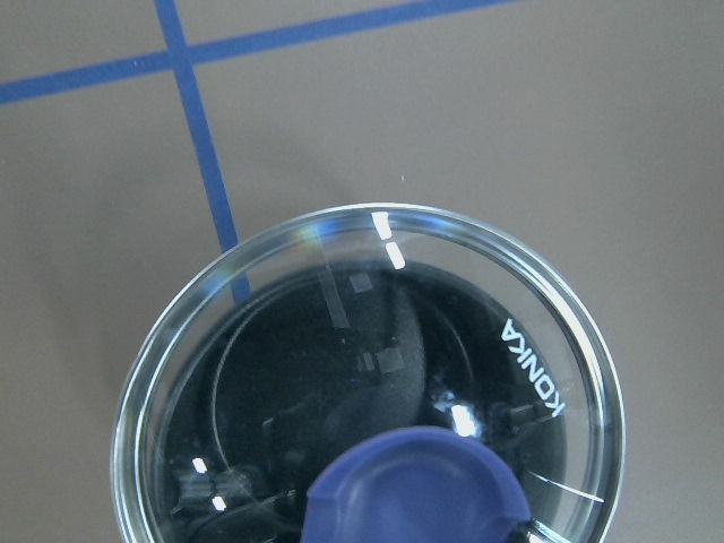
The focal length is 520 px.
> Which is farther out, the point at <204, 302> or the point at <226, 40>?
the point at <226, 40>
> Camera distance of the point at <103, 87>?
275 millimetres
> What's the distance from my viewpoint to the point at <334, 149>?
295 millimetres
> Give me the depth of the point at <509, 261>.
223 millimetres
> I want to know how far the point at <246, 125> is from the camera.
287 millimetres
